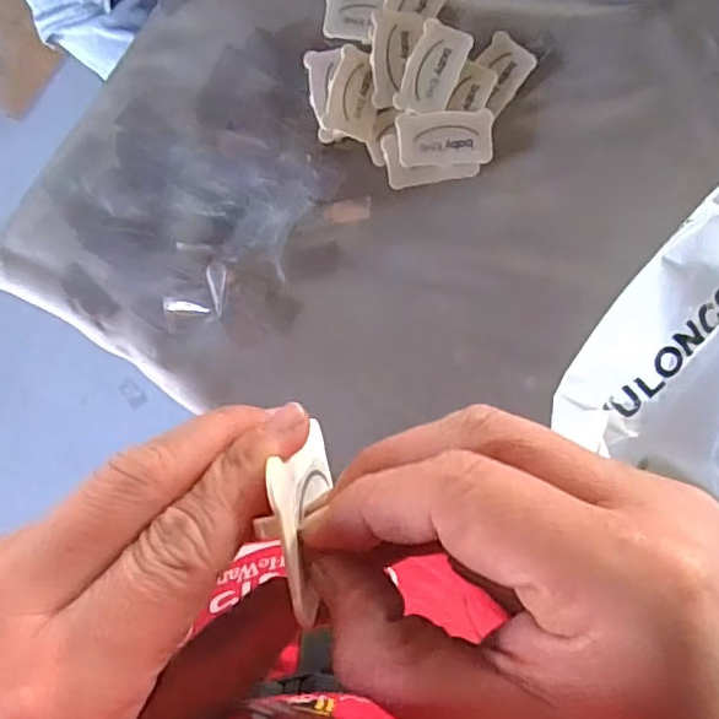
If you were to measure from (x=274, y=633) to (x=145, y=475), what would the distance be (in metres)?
0.055

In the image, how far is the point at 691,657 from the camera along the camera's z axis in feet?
0.409

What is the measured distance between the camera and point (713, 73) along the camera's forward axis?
557 mm

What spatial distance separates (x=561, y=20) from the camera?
56.9 centimetres

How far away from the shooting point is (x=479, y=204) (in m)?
0.554

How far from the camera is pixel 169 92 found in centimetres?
56.4

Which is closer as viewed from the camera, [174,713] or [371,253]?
[174,713]

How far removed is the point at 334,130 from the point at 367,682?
472 mm

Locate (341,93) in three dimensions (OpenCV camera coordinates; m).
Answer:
(-0.014, -0.213, 0.551)

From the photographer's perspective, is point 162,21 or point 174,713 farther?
point 162,21

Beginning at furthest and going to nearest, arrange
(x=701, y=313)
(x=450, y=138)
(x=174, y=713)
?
1. (x=450, y=138)
2. (x=701, y=313)
3. (x=174, y=713)

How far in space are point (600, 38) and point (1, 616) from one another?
0.596 meters

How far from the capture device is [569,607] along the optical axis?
0.130 metres

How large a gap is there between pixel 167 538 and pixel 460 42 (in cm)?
50.5

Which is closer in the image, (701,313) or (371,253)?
(701,313)

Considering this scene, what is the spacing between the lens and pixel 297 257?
1.791ft

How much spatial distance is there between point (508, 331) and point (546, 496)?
41.2cm

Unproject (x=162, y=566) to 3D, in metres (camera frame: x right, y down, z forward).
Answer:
(-0.043, 0.045, 0.150)

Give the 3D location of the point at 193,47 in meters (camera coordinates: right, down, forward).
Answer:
(-0.137, -0.258, 0.569)

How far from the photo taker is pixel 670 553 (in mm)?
128

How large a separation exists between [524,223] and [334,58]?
0.204m

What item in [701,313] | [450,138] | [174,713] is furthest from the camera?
[450,138]

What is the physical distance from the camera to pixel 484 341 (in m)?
0.544
